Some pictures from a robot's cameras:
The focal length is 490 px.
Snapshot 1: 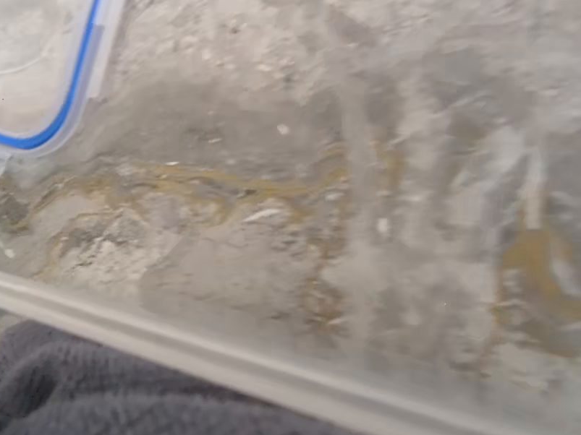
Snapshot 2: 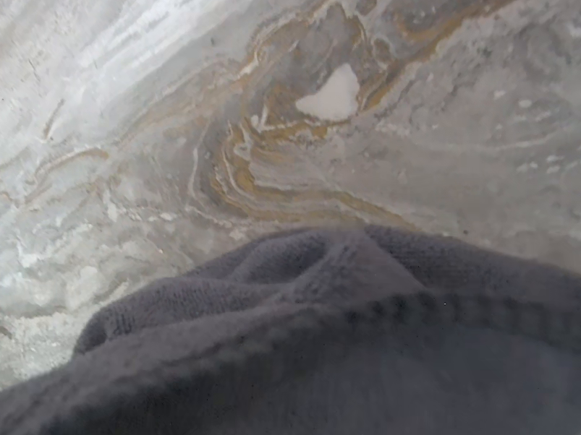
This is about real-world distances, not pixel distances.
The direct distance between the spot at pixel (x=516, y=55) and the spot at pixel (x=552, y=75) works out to 11 millimetres.
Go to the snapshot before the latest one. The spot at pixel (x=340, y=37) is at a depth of 160 millimetres.
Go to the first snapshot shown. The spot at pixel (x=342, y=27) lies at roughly 160 millimetres from the camera.
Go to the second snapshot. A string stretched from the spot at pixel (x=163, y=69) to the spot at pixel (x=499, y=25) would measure 127 millimetres.
